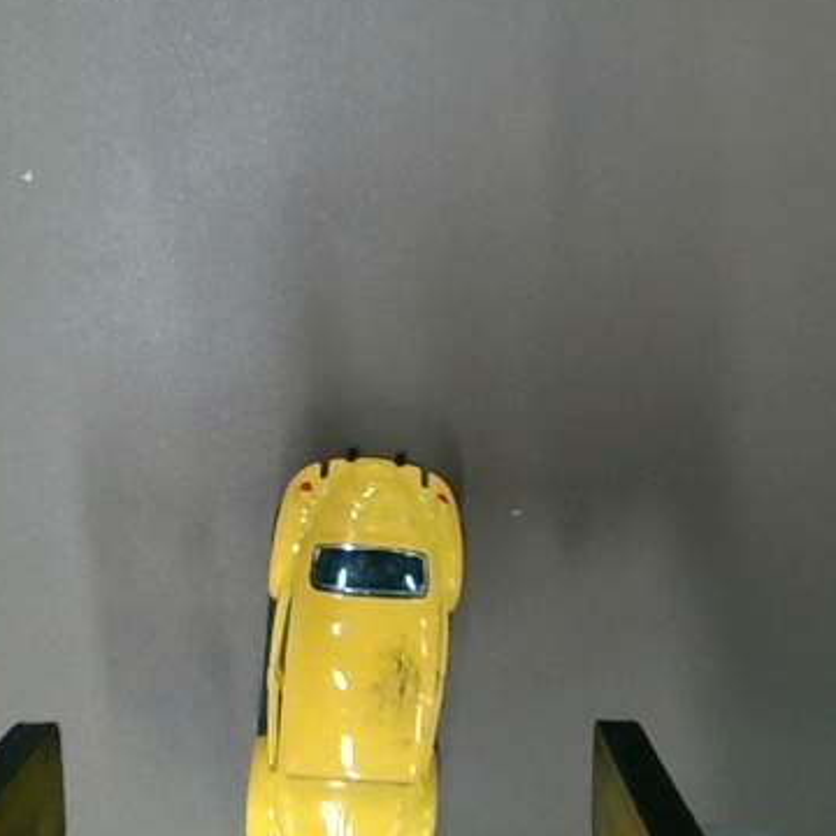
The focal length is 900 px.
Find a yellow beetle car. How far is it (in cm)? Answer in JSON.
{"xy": [365, 553], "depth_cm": 19.9}
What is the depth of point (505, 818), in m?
0.24
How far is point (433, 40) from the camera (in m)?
0.21
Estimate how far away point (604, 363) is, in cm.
22.5
